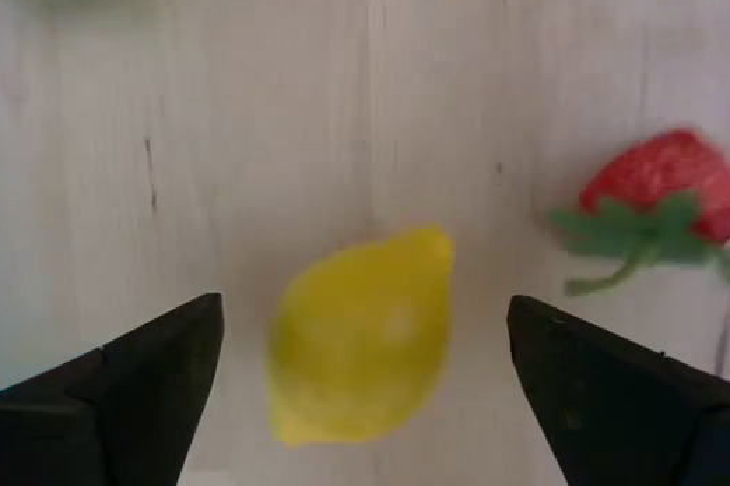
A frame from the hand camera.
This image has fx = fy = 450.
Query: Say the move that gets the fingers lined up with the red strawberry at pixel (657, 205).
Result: Right: 6.3cm, then up: 2.8cm.
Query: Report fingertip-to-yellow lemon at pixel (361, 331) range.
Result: 1.3cm.
